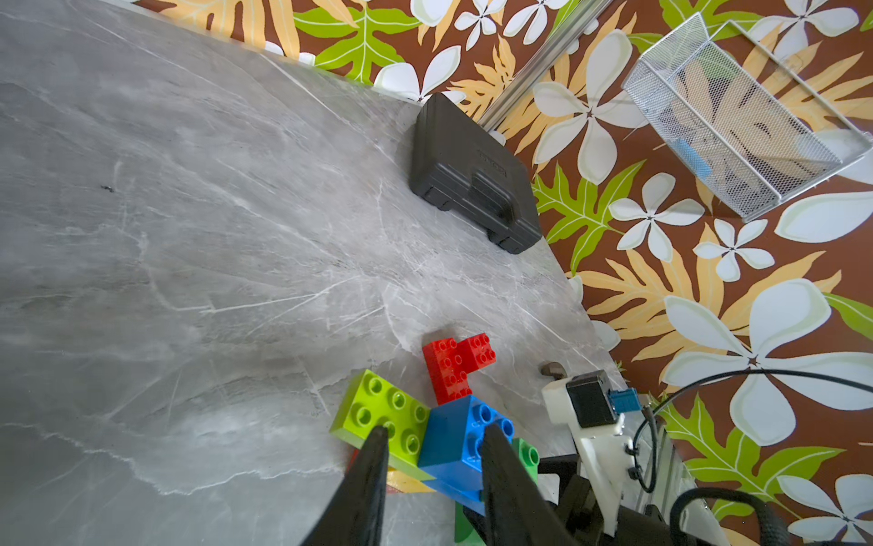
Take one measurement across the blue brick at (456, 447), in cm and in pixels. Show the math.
Actual size: about 4.6 cm
Opposite edges: (438, 479), (484, 403)
Size in the image = sqrt((484 - 438)^2 + (479 - 403)^2) = 89 px
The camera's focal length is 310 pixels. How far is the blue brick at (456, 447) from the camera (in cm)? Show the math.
Depth = focal length * actual size / size in the image = 310 * 4.6 / 89 = 16.0 cm
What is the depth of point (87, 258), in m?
0.195
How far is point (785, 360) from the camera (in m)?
0.484
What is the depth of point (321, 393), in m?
0.246
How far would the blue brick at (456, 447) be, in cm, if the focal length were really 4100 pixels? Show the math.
Depth = focal length * actual size / size in the image = 4100 * 4.6 / 89 = 211.9 cm
